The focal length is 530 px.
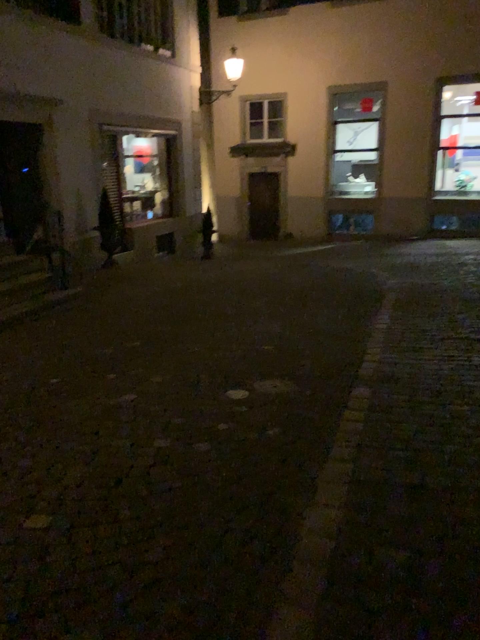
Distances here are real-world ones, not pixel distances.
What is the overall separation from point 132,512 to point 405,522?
3.89ft

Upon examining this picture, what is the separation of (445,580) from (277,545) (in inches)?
25.0

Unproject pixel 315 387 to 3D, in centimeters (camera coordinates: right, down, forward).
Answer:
(56, 55, 391)

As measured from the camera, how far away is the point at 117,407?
351 centimetres

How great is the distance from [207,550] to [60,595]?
563 mm

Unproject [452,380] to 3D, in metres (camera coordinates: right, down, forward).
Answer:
(1.59, 0.50, 3.95)

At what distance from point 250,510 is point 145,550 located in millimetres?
513

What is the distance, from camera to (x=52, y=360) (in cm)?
444

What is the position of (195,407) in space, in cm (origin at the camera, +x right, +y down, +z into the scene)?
(-29, 63, 354)

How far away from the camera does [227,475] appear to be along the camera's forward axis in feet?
8.81

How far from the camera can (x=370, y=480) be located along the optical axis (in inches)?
103

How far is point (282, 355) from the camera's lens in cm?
462

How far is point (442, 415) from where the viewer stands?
11.0ft

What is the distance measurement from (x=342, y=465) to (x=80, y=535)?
134cm

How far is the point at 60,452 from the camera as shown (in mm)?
2887

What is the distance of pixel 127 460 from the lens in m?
2.81

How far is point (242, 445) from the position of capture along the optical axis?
3.02 metres

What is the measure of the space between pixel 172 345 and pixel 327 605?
3213mm
